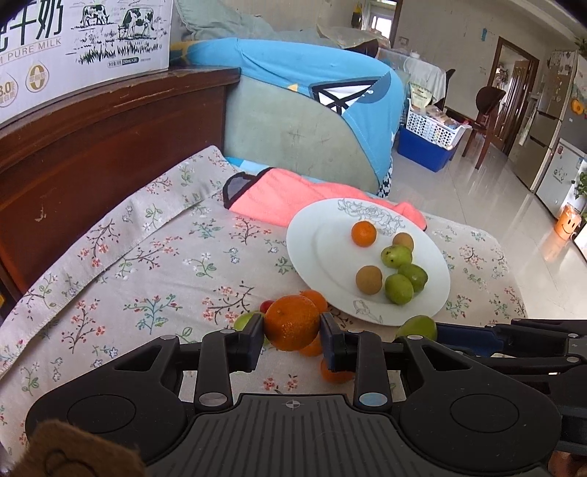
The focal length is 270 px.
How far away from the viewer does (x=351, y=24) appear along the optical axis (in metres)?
2.117

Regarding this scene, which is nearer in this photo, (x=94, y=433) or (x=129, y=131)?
(x=94, y=433)

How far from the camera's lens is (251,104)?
454mm

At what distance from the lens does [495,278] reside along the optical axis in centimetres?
34.3

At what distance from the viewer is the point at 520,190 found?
2029 mm

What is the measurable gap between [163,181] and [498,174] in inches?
121.36

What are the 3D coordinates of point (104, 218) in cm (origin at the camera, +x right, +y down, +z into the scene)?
(-22.3, -4.2, 26.3)

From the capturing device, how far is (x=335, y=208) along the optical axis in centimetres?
36.6

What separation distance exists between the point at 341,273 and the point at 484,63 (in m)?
5.061

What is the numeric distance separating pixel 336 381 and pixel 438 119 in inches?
70.25

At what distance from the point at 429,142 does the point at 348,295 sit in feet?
5.598

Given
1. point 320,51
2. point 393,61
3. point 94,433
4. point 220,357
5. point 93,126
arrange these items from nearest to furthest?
point 94,433
point 220,357
point 93,126
point 320,51
point 393,61

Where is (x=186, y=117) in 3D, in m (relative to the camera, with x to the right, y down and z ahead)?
(-0.165, -0.210, 0.361)

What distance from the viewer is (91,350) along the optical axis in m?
0.182

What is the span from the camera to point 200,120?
1.305 feet

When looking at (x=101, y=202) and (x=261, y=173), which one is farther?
(x=261, y=173)

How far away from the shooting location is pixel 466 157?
2.248 meters

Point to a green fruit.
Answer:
[243,321]

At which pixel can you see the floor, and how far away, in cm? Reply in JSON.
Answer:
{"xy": [495, 206], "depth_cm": 149.9}

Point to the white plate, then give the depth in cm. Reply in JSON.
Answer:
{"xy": [323, 257], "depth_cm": 30.3}
